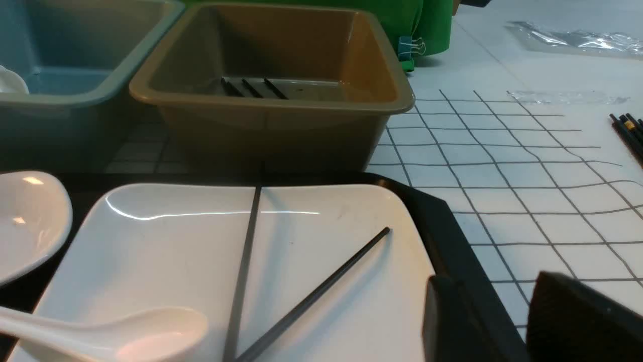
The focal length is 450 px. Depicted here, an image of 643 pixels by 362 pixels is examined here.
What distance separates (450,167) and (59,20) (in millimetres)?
506

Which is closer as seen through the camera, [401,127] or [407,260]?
[407,260]

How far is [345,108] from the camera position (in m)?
0.351

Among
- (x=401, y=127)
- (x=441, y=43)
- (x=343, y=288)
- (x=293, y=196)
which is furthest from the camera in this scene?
(x=441, y=43)

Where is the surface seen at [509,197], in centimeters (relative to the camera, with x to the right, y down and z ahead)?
(16.6, 0.7, 42.6)

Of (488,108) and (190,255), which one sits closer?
(190,255)

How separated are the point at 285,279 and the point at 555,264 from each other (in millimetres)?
209

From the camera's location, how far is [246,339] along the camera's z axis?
0.272 meters

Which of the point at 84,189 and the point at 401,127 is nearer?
the point at 84,189

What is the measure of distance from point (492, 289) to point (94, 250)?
0.871 feet

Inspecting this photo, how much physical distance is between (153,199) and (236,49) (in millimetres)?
312

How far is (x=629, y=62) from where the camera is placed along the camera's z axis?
76.6cm

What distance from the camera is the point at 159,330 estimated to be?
271mm

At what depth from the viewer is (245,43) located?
594 mm

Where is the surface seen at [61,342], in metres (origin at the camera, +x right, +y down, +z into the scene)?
(-0.147, 0.083, 0.248)

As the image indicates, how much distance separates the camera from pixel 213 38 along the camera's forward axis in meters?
0.575

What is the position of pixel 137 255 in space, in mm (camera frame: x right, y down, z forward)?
(-136, 46, 321)

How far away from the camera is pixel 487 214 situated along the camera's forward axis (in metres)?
0.402

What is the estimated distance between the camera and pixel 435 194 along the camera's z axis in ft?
1.385

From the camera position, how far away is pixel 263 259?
326mm

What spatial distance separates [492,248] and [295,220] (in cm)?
16.0

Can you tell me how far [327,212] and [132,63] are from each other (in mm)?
215

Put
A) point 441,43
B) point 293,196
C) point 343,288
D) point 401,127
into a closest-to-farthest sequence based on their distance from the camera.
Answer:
point 343,288, point 293,196, point 401,127, point 441,43
